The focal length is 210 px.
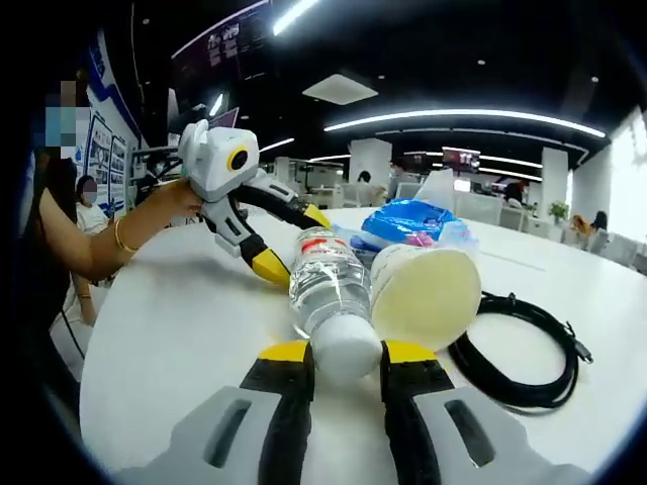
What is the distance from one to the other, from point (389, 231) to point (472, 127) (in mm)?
5196

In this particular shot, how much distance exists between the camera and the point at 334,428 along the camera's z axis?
7.5 cm

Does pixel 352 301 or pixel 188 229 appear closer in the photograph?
pixel 352 301

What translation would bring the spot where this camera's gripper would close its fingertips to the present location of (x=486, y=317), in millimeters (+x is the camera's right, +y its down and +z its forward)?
(124, 12, 34)

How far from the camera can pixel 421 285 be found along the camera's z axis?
0.116 meters

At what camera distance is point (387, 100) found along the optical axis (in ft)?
11.055

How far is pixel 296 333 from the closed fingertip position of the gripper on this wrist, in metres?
0.051

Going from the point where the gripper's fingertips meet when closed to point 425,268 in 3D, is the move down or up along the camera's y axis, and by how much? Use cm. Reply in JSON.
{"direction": "up", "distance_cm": 4.3}

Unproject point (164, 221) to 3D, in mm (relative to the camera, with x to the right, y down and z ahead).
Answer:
(-231, -31, 203)

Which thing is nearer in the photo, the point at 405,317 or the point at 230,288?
the point at 405,317

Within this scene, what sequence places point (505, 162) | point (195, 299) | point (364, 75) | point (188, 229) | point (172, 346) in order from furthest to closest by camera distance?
point (505, 162) → point (364, 75) → point (188, 229) → point (195, 299) → point (172, 346)

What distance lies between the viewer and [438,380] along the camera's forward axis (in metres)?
0.066

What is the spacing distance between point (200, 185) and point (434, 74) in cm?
357.1

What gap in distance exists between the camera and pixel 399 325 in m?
0.122

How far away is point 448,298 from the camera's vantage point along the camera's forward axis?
4.58 inches

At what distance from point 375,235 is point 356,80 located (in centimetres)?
332.1

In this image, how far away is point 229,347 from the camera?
0.122 m

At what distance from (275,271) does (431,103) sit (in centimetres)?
441.0

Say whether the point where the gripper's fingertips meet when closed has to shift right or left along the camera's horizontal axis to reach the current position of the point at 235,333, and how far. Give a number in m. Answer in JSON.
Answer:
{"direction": "left", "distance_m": 0.093}

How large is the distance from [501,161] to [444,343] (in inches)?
230.73

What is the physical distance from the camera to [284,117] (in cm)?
421.5

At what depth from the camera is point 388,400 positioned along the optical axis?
64mm

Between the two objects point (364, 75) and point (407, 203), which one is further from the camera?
point (364, 75)

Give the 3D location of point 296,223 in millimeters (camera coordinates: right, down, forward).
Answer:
(-57, -27, 257)

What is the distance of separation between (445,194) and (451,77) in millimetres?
3491

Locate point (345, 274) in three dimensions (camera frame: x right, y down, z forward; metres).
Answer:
(0.001, 0.018, 0.135)

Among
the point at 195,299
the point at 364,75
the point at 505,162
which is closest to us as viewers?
the point at 195,299
